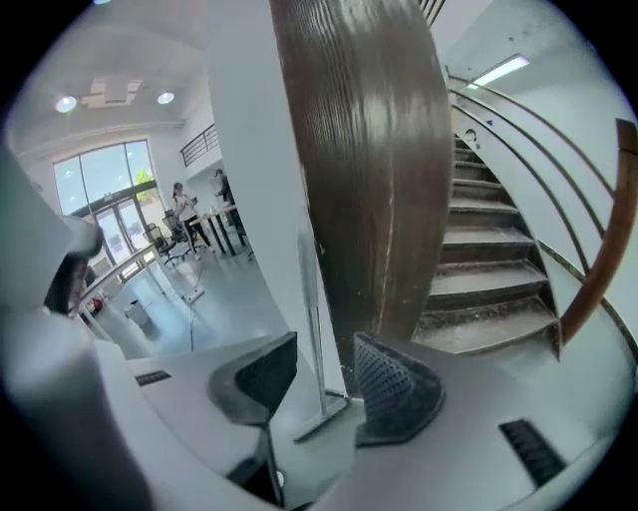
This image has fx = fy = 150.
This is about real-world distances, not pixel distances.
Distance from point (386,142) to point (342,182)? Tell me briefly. From point (342,182) to point (386,142) it is 2.0 inches.
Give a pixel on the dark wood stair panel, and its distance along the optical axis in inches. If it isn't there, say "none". (369,151), 4.1 inches
